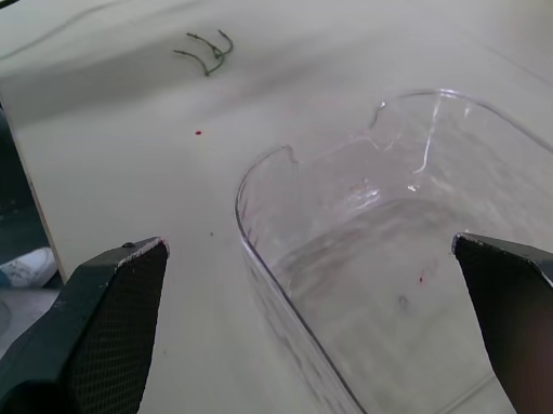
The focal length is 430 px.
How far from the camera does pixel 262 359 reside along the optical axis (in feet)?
0.706

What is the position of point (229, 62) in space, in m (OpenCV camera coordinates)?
(-0.041, -0.128, 0.379)

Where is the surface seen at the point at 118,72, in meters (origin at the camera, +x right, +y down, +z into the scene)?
(-0.139, -0.118, 0.376)

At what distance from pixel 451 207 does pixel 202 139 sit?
17.8cm

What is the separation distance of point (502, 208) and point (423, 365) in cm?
11.5

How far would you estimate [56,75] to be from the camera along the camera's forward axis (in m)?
0.378

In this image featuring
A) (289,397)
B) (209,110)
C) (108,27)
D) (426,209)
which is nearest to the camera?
(289,397)

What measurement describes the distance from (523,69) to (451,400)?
0.946 feet

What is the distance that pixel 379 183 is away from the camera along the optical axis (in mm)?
283

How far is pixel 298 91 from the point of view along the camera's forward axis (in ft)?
1.145

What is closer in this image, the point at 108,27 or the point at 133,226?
the point at 133,226

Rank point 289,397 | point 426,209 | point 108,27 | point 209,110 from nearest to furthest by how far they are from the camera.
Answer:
point 289,397, point 426,209, point 209,110, point 108,27

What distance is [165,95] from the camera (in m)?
0.354

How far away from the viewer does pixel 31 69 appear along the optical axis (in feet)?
1.264

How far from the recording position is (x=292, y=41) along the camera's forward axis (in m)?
0.394

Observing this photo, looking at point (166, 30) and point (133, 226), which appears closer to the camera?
point (133, 226)

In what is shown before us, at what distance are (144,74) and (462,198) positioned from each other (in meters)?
0.278

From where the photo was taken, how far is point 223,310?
9.15 inches

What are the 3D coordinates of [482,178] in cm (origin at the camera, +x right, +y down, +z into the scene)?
(13.4, -1.8, 27.8)

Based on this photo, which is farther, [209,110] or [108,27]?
[108,27]

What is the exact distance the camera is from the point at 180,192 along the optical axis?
285 millimetres

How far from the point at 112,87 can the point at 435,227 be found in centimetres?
28.3
